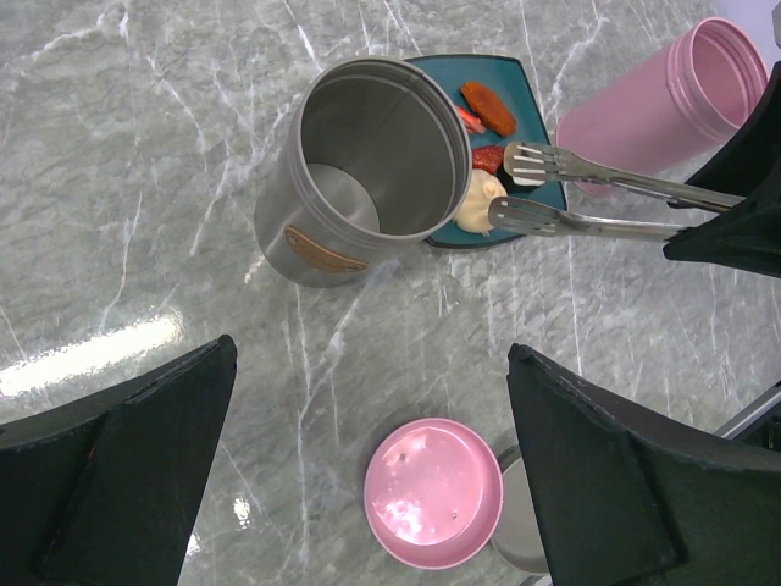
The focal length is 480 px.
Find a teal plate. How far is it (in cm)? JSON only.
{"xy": [500, 73], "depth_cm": 48.6}
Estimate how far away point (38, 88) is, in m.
0.34
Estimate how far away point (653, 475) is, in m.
0.07
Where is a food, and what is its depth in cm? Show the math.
Pixel: (483, 103)
Endpoints: (467, 83), (510, 133)
Size in the image = sqrt((510 - 467)^2 + (133 - 83)^2) = 66 px
Real size: about 6.4 cm
Distance = focal length * real size / size in the image = 480 * 6.4 / 66 = 46.5 cm
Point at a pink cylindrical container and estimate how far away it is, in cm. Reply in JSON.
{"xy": [681, 103], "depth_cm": 39.2}
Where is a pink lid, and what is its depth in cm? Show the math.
Pixel: (432, 491)
Endpoints: (365, 493), (502, 493)
Size in the image = 502 - 365 = 137 px
Real size: about 11.1 cm
Distance = focal length * real size / size in the image = 480 * 11.1 / 137 = 38.9 cm
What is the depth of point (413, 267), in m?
0.43
